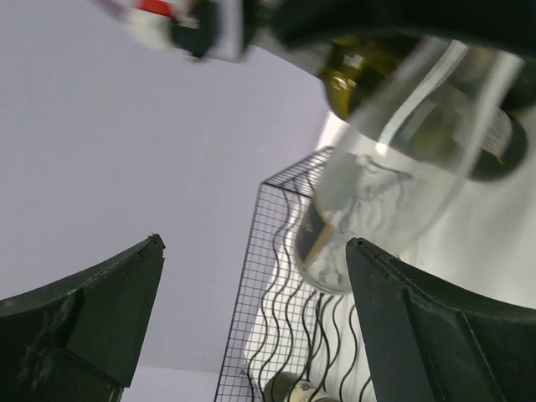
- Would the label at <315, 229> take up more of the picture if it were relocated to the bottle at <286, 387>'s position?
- no
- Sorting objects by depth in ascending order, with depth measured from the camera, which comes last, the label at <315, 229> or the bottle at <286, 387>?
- the bottle
